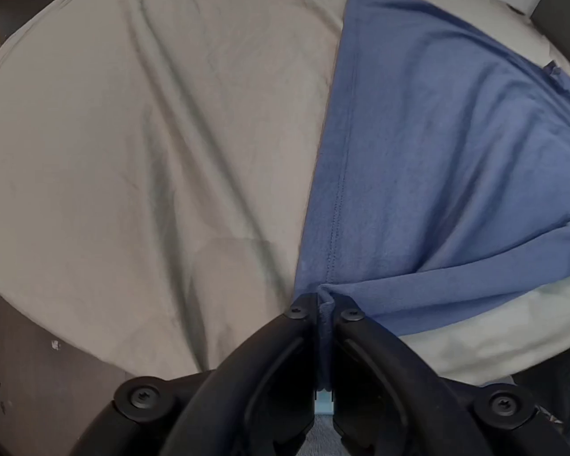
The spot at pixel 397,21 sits 9 in from the camera.
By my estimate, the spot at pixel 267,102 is 7 in from the camera.
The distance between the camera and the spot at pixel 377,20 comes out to 9 in.
